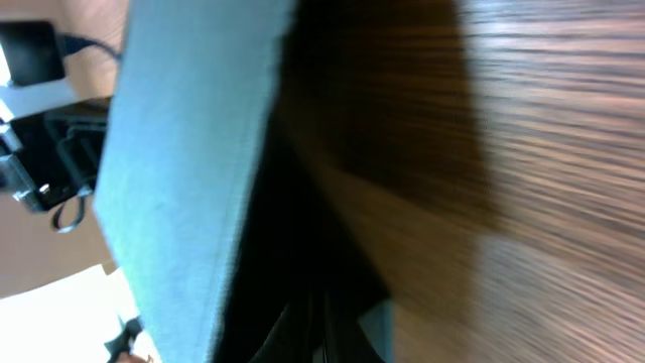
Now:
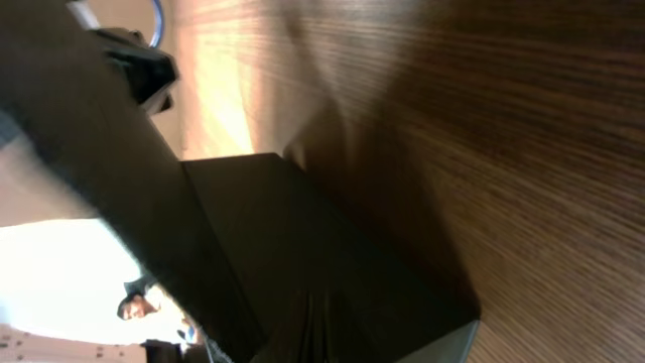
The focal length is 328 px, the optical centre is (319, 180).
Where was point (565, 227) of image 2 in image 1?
[430, 197]
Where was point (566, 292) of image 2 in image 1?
[447, 258]
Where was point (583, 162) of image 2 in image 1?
[425, 135]
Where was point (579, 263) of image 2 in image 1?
[448, 228]
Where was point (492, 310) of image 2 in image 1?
[401, 288]
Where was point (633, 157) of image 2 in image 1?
[457, 123]
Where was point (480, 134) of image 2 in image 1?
[347, 125]
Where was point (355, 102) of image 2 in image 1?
hidden
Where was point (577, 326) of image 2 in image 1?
[462, 286]
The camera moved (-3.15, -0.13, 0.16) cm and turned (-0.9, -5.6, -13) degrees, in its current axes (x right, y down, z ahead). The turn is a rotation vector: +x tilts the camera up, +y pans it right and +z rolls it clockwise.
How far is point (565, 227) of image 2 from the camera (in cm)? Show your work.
In image 1: (430, 197)
Lens distortion: small
Corrected for the turn = (430, 197) rotated by (0.9, 5.6, 13) degrees = (460, 222)
Shift in x = 460 − 565 = -105 px
Pixels from centre = 460 − 319 = 141 px
Depth = (focal length × move right − pixels from centre × move ahead) ÷ shift = (328 × (-3.15) − 141 × 0.16) ÷ (-105) = (-1033.2 − 22.56) ÷ (-105) = -1055.76 ÷ (-105) = 10.1 cm
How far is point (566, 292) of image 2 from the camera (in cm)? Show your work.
In image 1: (447, 258)
Lens distortion: small
Corrected for the turn = (447, 258) rotated by (0.9, 5.6, 13) degrees = (463, 287)
Shift in x = 463 − 566 = -103 px
Pixels from centre = 463 − 319 = 144 px
Depth = (focal length × move right − pixels from centre × move ahead) ÷ shift = (328 × (-3.15) − 144 × 0.16) ÷ (-103) = (-1033.2 − 23.04) ÷ (-103) = -1056.24 ÷ (-103) = 10.3 cm
